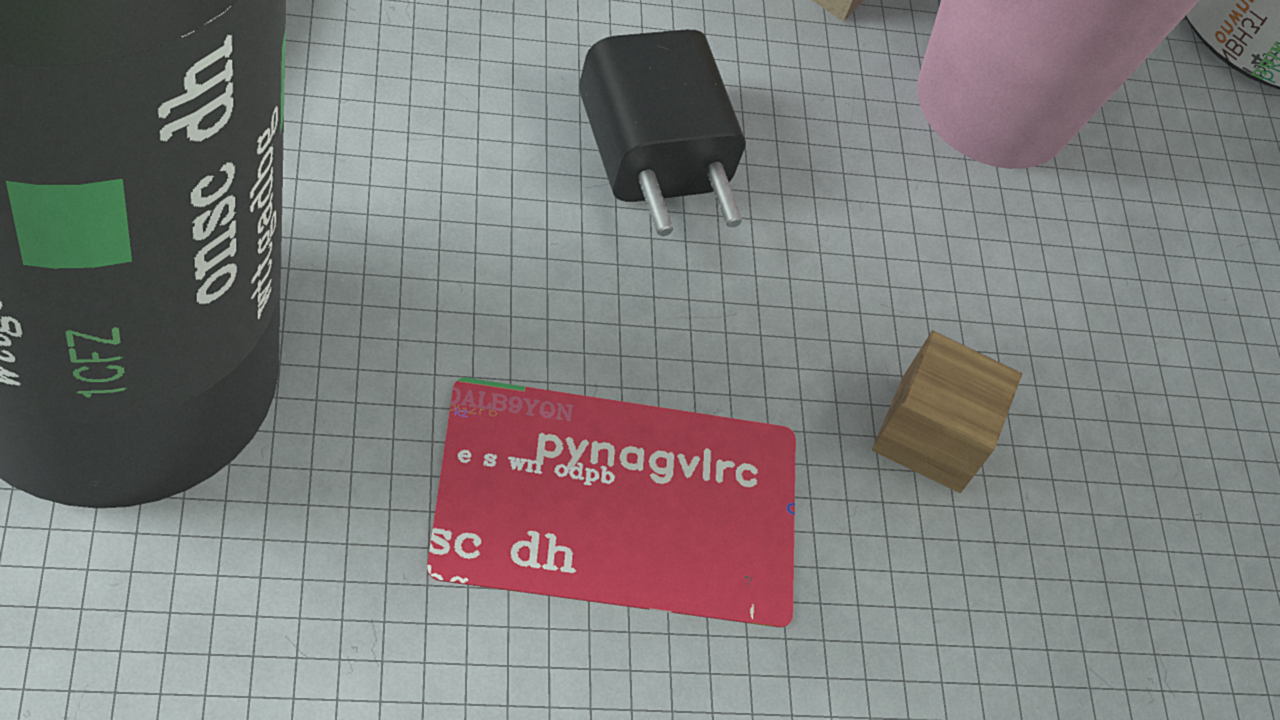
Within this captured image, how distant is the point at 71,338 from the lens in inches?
12.45

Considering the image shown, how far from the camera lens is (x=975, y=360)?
1.357 feet

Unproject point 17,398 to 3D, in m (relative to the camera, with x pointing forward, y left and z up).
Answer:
(0.337, 0.125, -0.008)

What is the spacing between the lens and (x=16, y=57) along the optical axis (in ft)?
0.82

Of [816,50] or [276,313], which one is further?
[816,50]

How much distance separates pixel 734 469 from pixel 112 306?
162mm

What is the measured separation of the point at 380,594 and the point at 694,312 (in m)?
0.11

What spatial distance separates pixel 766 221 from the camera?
0.46 meters

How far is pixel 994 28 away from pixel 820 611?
15.8 centimetres

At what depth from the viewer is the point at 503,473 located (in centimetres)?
40.0

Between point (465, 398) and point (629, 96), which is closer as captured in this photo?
point (465, 398)

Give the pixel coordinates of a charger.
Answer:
[662, 120]

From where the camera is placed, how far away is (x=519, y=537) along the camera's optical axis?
392 millimetres

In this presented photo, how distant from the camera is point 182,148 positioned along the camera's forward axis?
282 mm

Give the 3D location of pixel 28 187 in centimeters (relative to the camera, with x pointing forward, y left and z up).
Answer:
(27.6, 10.0, 2.8)

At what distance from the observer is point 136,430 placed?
0.35 m

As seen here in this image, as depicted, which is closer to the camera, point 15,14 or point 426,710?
point 15,14

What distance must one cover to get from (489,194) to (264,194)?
0.414 feet
